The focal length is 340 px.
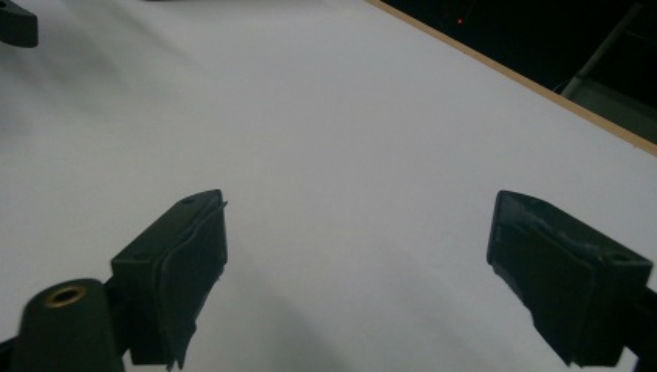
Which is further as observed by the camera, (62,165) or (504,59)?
(504,59)

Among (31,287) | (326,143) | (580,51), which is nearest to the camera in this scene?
(31,287)

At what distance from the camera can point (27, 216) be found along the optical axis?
0.144 meters

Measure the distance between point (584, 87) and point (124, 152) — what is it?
5.671 feet

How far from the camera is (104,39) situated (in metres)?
0.257

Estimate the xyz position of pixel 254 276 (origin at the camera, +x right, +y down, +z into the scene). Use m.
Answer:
(-0.031, 0.039, 0.146)

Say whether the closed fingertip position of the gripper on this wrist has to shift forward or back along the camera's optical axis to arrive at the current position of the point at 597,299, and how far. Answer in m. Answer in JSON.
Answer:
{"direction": "back", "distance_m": 0.050}

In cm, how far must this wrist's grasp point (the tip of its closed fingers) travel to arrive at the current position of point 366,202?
8.1

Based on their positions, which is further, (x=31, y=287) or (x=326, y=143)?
(x=326, y=143)

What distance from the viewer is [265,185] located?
0.185 m

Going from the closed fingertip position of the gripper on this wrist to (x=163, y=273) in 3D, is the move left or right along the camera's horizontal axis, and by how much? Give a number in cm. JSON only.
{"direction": "left", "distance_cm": 3.9}

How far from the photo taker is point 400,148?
23.9cm

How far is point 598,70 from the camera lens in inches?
54.81

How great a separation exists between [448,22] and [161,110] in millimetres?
1898

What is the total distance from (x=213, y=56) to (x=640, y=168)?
0.385m

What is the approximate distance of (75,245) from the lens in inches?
5.47

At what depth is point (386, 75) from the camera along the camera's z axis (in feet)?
1.046

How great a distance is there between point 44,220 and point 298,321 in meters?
0.118

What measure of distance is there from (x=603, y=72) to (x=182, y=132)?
1.840 m

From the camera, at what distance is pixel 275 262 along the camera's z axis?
0.152 meters

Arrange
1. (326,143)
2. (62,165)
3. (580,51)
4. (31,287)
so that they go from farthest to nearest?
(580,51), (326,143), (62,165), (31,287)

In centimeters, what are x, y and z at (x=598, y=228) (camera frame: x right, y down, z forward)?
(18.0, 2.8, 22.2)

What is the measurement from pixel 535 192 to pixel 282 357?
205mm

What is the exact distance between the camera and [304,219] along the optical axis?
17.4 cm

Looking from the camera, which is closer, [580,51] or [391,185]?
[391,185]

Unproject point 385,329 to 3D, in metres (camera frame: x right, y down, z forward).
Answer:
(0.024, 0.060, 0.141)

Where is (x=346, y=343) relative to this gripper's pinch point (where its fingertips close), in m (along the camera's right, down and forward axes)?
(-0.001, 0.056, 0.021)
